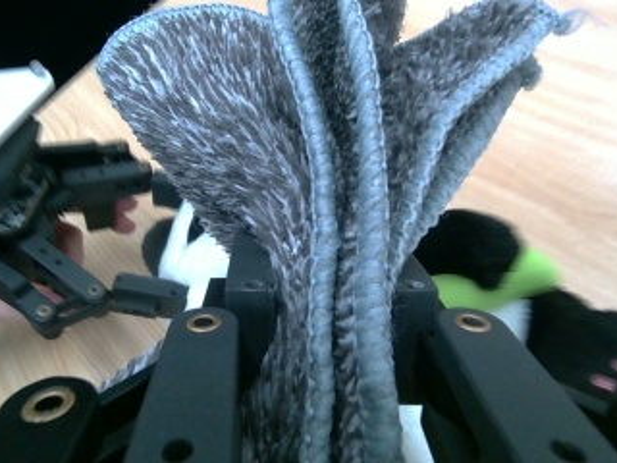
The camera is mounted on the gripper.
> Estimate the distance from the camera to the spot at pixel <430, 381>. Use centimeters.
Around 7.2 centimetres
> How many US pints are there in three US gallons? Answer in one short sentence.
There are 24 US pints in three US gallons.
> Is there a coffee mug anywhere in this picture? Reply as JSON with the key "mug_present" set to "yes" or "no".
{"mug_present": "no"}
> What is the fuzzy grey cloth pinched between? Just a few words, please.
the black gripper jaws
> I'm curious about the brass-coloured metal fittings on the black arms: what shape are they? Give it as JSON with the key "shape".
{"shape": "round"}
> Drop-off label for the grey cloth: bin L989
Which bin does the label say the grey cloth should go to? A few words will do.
bin L989
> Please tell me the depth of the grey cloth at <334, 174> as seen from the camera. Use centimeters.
Around 7.7 centimetres
